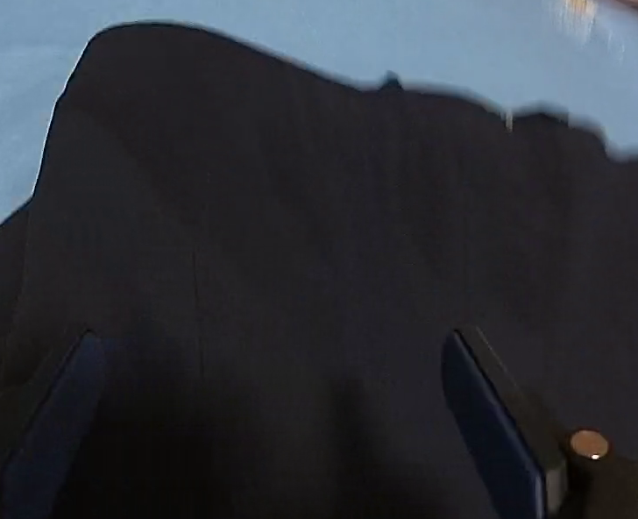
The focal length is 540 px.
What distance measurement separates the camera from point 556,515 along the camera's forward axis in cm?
7.3

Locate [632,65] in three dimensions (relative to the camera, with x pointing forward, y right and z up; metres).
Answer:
(0.623, 0.439, 0.252)

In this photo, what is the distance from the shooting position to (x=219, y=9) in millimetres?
358

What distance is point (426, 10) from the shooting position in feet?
1.538

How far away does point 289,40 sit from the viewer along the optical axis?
0.369m

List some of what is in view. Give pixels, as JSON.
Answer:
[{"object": "dark navy garment", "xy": [366, 236]}]

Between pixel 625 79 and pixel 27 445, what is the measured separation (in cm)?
72.1

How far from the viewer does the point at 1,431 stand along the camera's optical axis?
0.078 meters

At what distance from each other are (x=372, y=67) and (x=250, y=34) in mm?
97

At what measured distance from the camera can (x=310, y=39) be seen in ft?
1.241

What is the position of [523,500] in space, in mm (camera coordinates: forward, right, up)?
(79, 34, -40)

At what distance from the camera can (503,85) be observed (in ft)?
1.493

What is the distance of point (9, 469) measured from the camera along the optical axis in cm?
6.9
